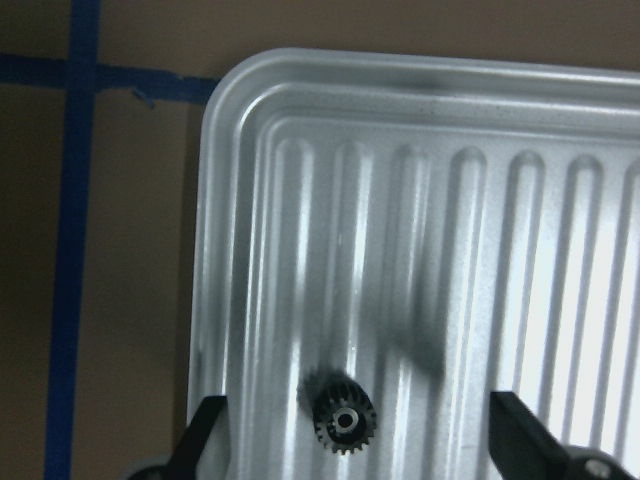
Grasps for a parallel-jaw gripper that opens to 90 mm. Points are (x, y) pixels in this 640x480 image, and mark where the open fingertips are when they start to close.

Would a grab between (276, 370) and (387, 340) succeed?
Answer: No

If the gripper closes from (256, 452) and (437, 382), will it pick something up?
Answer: Yes

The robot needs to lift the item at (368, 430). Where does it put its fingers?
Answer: [[285, 417], [405, 404]]

